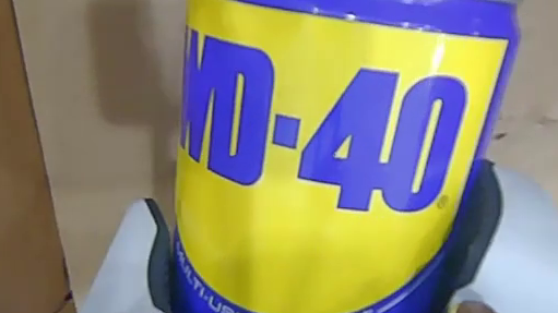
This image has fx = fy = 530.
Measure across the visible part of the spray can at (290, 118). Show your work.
Real size ≈ 5.3 cm
Endpoints: (182, 106), (485, 142)
Apparent size = √((485 − 182)² + (142 − 106)²) = 305 px
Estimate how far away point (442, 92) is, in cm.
7.8
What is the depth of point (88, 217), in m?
0.183
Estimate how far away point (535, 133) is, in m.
0.162
